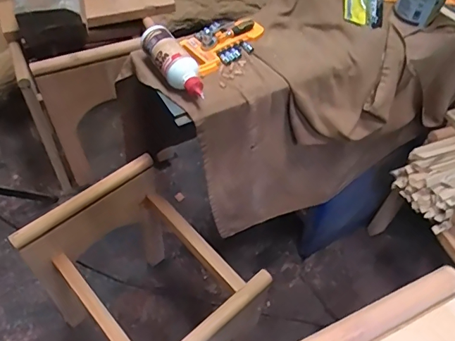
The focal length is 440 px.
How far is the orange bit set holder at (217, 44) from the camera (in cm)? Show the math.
Edge pixels: (193, 58), (259, 24)
True size ~ 17.3 cm
Size in the image = sqrt((259 - 193)**2 + (58 - 24)**2) = 74 px
Distance from the camera = focal length * true size / size in the image = 440 * 17.3 / 74 = 102.9 cm
